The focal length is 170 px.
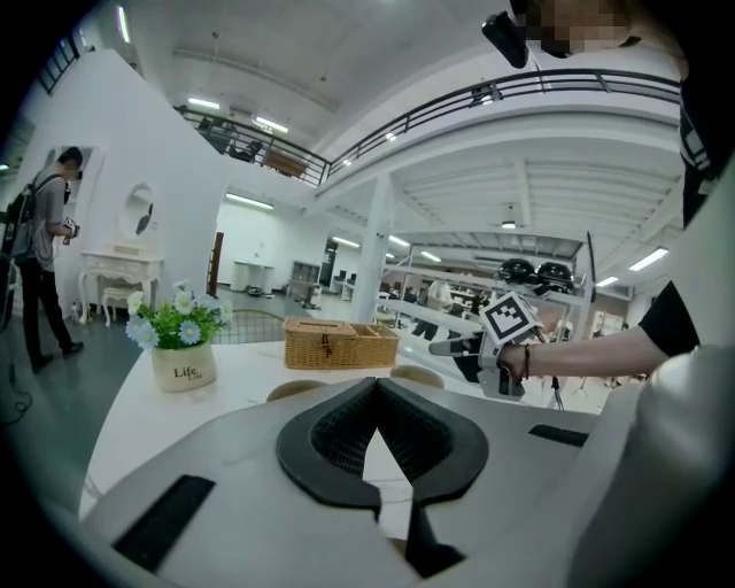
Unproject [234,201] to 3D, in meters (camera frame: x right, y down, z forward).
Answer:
(-3.467, -2.296, 3.400)

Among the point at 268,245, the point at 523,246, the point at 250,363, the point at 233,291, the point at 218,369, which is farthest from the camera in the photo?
the point at 268,245

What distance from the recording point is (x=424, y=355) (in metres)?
1.657

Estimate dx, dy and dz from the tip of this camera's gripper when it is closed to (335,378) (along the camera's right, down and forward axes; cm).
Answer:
(-9.5, 14.9, 27.0)

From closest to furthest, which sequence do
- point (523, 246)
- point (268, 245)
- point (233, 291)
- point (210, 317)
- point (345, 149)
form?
point (210, 317) < point (523, 246) < point (233, 291) < point (268, 245) < point (345, 149)

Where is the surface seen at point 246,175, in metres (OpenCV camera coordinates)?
(-2.668, -2.486, 2.774)

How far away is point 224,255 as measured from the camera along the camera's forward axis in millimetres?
3487

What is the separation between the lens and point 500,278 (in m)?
1.182

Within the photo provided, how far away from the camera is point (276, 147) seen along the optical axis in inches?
116.85

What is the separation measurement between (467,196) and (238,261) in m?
5.168

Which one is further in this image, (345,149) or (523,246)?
(345,149)

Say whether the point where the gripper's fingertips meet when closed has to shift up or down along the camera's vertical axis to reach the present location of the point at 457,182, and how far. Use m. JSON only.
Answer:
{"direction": "up", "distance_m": 1.667}

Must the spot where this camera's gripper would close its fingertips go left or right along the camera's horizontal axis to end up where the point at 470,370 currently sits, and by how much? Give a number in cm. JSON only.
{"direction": "right", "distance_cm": 17.2}

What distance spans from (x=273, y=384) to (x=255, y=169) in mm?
4418

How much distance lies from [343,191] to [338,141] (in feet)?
10.830

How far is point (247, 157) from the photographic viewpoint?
279.2 centimetres

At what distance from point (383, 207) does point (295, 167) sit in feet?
10.096

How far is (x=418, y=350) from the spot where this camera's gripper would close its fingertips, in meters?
1.804

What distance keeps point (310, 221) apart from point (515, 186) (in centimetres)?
494.1

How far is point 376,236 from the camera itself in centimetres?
204.3

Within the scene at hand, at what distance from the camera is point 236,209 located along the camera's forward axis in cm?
346.5

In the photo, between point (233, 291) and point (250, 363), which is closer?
point (250, 363)

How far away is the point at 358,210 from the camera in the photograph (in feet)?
14.136

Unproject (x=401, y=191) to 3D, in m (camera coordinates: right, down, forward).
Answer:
(0.499, -1.781, 2.777)

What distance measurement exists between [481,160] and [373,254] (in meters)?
1.596

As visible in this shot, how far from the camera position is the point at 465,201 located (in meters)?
2.582

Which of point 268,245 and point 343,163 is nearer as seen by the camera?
point 343,163
